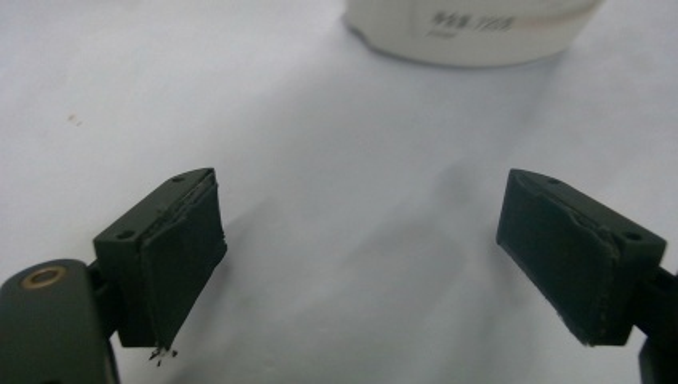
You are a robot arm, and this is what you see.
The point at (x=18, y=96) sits 12.6 centimeters from the camera.
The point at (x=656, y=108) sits 14.2 centimeters from the camera.
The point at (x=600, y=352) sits 9.9 centimeters from the camera.
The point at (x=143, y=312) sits 6.5 centimeters from the camera.
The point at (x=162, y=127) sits 12.4 centimeters from the camera.
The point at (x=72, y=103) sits 12.6 centimeters from the camera.
